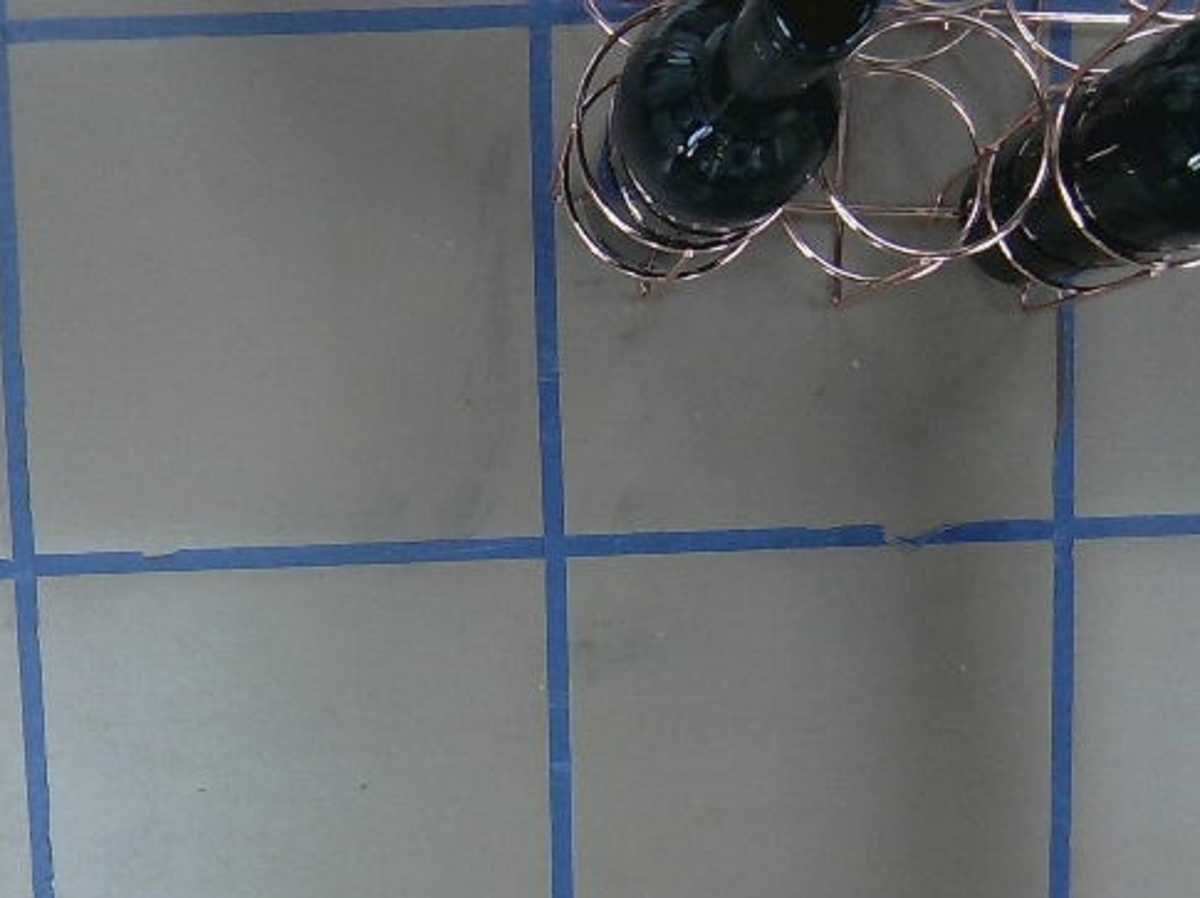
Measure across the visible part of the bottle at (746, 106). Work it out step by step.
True size ≈ 6.9 cm
Endpoints: (625, 68), (835, 135)
Size in the image = √((835 - 625)² + (135 - 68)²) = 220 px
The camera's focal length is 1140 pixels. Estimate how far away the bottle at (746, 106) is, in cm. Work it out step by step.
Distance = focal length × true size / size in the image = 1140 × 6.9 / 220 = 35.8 cm
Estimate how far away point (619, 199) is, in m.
0.402
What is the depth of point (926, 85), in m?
0.515
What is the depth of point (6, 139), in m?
0.511
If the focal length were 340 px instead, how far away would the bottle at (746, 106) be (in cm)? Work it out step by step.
Distance = focal length × true size / size in the image = 340 × 6.9 / 220 = 10.7 cm
